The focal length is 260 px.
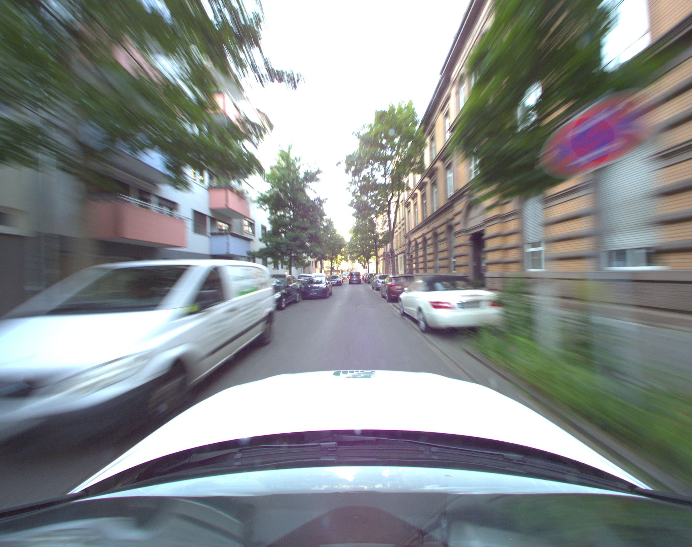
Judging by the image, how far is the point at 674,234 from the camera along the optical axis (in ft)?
17.2

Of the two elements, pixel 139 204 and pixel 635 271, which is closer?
pixel 635 271

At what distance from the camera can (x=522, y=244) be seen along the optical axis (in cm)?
1028

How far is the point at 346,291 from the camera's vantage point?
76.2ft

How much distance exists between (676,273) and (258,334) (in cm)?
853

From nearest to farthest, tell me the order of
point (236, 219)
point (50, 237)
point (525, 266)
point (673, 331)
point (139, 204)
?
point (673, 331) → point (50, 237) → point (139, 204) → point (525, 266) → point (236, 219)

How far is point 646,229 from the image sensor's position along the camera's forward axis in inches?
239

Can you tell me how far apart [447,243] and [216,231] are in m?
15.3

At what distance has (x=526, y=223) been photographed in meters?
10.2

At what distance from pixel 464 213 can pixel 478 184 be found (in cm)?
1189

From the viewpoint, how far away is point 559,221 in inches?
319

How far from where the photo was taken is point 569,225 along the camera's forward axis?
779 centimetres

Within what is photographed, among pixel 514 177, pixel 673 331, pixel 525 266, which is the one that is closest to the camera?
pixel 514 177

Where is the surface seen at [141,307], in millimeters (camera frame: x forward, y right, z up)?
(2789, -2250, -376)

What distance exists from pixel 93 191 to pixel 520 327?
7.62 m

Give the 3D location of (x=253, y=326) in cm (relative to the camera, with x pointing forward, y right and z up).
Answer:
(497, -188, -103)

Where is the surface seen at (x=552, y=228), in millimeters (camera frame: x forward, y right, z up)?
(8442, 6586, 1406)

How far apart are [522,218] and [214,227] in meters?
16.1

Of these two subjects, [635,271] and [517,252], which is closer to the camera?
[635,271]

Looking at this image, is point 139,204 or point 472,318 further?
point 139,204

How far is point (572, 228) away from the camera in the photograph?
7675 mm

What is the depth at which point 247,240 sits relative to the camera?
17515 mm

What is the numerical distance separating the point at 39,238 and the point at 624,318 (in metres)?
15.0
